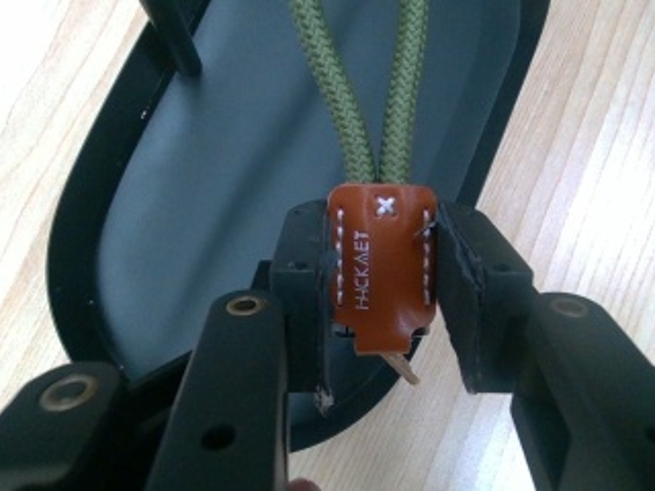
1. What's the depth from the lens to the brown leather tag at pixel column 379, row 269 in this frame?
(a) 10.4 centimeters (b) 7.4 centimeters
(a)
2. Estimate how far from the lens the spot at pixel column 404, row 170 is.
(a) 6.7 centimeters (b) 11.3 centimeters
(b)
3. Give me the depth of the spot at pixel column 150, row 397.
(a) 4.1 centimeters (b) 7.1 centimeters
(b)
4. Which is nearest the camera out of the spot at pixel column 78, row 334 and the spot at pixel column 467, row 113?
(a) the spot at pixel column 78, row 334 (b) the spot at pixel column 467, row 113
(a)
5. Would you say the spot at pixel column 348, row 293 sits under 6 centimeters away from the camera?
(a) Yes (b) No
(b)
